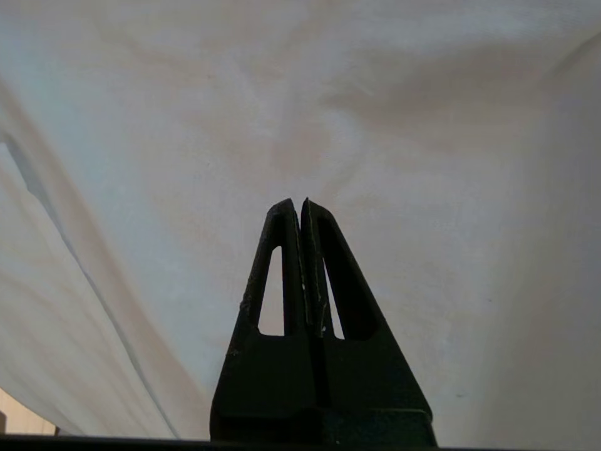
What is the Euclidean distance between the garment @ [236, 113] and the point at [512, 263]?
110 mm

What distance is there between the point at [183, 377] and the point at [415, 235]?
123 mm

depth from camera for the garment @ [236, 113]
153 mm

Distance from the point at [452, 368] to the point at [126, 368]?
150 mm

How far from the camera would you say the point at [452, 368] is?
152 mm

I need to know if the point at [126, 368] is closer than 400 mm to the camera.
Yes

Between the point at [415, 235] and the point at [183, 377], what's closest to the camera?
The point at [415, 235]

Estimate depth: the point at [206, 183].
162 mm

